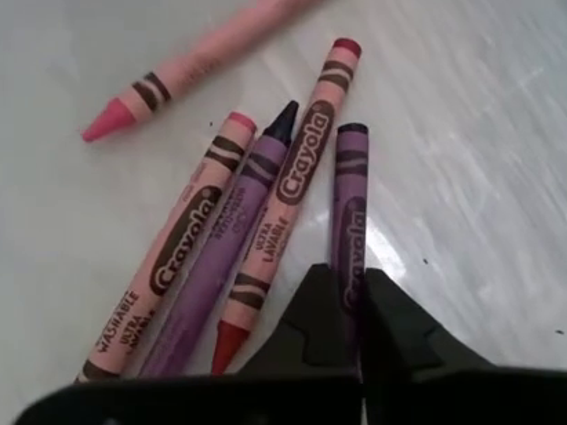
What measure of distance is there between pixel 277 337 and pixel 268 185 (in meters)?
0.059

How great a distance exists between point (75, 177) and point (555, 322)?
0.138m

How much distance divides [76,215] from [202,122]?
0.148 ft

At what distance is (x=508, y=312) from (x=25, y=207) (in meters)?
0.137

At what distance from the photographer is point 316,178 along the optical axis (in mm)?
126

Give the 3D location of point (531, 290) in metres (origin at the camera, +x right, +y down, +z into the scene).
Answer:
(0.065, 0.020, 0.113)

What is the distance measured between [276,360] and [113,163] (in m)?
0.093

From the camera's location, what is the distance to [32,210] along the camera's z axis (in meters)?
0.133

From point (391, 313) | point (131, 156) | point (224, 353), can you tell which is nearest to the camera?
point (391, 313)

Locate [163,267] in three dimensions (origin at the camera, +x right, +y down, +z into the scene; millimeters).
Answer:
(-30, 14, 113)

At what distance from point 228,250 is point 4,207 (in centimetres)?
7.0

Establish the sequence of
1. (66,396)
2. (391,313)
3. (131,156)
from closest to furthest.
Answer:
(66,396) < (391,313) < (131,156)

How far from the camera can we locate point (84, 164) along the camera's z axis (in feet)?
0.439

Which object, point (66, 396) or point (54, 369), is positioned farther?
point (54, 369)

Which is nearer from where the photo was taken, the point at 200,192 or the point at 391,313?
the point at 391,313

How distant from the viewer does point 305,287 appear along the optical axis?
91 millimetres

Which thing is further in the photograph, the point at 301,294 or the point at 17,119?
the point at 17,119

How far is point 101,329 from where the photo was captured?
122mm

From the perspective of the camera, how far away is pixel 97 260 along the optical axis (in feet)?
0.419

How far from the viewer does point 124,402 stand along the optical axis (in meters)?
0.035

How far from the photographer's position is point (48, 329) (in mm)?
123

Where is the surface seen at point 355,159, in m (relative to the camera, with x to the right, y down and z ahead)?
(0.019, -0.014, 0.119)

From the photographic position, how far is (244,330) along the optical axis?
0.112m
